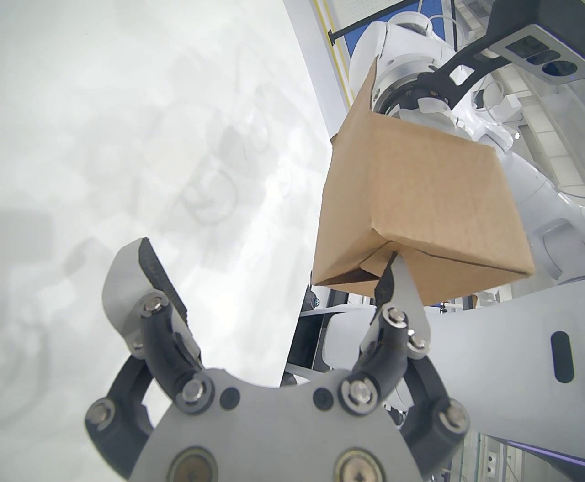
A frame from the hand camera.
**distance from pixel 390,335 to the brown corrugated carton at 412,196?**
The actual distance between pixel 390,335 and the brown corrugated carton at 412,196 is close to 61mm.

**i need the depth for the brown corrugated carton at 412,196**
The brown corrugated carton at 412,196 appears at a camera distance of 97mm.

**Is pixel 390,335 or pixel 341,78 the nearer one?**
Between pixel 341,78 and pixel 390,335, the nearer to the camera turns out to be pixel 390,335.

**What's the z-distance of pixel 461,153 from the camera?**
The estimated depth of pixel 461,153 from the camera is 110mm.

**Depth of pixel 461,236 from the viewer?**
In this image, the depth of pixel 461,236 is roughly 90mm.

**Pixel 205,280 — depth?**
The range from the camera to pixel 205,280 is 253mm.

**Please tell me the depth of pixel 478,49 as seen from the camera.**
In this image, the depth of pixel 478,49 is roughly 137mm.

